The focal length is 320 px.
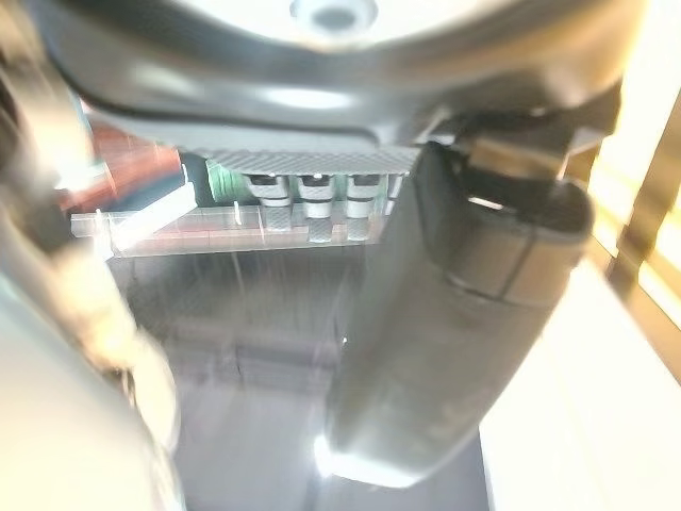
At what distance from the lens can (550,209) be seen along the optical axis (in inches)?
1.82

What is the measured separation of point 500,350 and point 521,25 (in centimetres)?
4.6

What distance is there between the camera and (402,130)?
58 millimetres

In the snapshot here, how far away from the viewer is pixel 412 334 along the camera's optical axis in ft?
0.18

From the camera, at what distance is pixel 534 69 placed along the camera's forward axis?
0.141ft

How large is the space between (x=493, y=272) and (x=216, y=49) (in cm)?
5.6

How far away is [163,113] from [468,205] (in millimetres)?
58

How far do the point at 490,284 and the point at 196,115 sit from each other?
6.1 centimetres

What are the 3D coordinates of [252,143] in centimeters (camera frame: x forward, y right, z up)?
(7.4, -2.3, 2.9)

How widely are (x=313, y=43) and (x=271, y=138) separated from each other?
0.03m

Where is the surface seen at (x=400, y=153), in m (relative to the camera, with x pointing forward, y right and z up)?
(0.072, 0.010, 0.026)

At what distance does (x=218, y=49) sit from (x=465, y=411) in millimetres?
76

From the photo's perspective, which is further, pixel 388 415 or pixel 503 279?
pixel 388 415

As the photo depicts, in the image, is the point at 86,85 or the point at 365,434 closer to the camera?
the point at 86,85

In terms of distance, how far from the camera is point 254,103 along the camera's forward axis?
60 mm

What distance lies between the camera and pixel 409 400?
0.06 meters

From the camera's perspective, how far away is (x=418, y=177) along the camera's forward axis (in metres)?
0.06

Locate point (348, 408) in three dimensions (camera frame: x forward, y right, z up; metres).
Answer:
(0.075, -0.002, -0.032)

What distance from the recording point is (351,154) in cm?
7.7

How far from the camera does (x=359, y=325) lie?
69 millimetres
